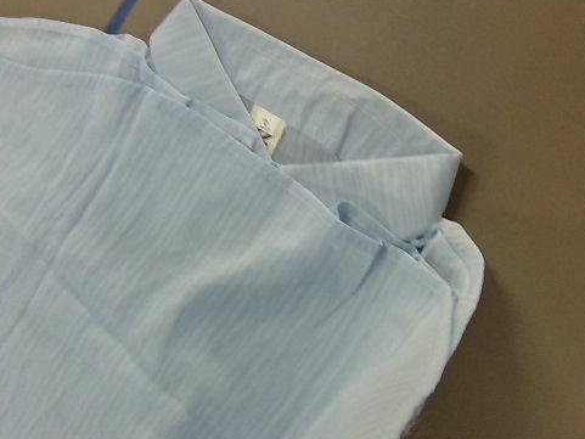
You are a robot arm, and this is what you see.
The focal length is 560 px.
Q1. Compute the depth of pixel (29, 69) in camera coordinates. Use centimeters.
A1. 40.2 centimeters from the camera.

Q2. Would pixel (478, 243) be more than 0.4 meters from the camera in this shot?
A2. no

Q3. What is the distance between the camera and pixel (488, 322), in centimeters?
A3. The depth is 30.3 centimeters.

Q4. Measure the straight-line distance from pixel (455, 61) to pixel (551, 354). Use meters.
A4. Just about 0.167 meters.

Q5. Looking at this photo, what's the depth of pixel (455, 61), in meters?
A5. 0.315 meters or so.

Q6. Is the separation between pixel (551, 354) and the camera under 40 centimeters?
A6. yes

